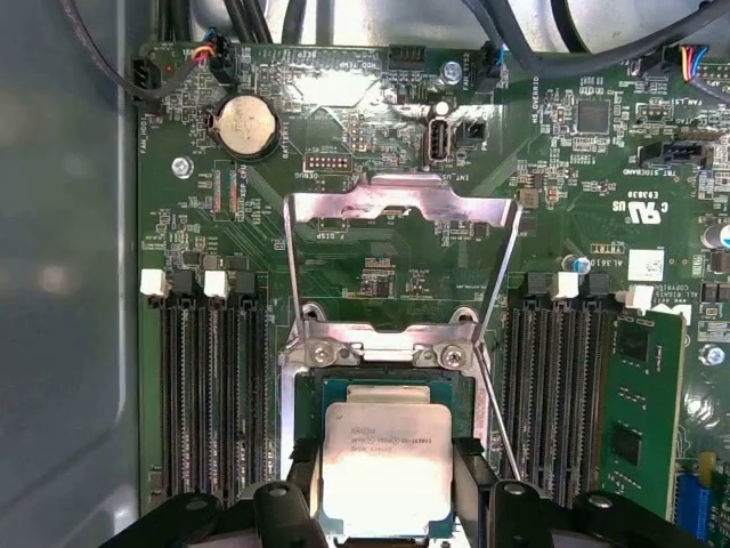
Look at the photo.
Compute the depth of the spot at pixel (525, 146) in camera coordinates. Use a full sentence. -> The range from the camera to the spot at pixel (525, 146) is 16.2 centimeters.
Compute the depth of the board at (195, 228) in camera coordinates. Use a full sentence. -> The range from the camera to the board at (195, 228) is 16.2 centimeters.
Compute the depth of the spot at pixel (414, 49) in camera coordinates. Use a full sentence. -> The range from the camera to the spot at pixel (414, 49) is 15.5 centimeters.
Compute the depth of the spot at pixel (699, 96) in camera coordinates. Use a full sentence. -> The range from the camera to the spot at pixel (699, 96) is 16.1 centimeters.
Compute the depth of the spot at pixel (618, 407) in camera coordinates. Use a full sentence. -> The range from the camera to the spot at pixel (618, 407) is 15.2 centimeters.
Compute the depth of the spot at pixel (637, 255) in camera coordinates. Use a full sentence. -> The range from the camera to the spot at pixel (637, 255) is 16.4 centimeters.
